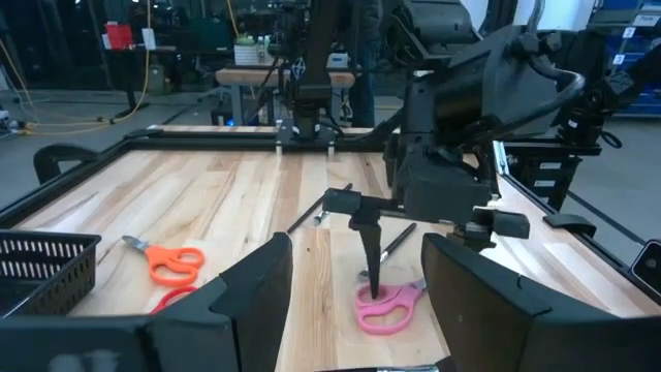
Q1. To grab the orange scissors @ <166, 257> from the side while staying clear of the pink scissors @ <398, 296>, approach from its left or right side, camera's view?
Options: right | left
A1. left

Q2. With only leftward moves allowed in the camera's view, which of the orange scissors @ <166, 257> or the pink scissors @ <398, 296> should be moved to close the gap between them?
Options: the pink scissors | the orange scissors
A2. the pink scissors

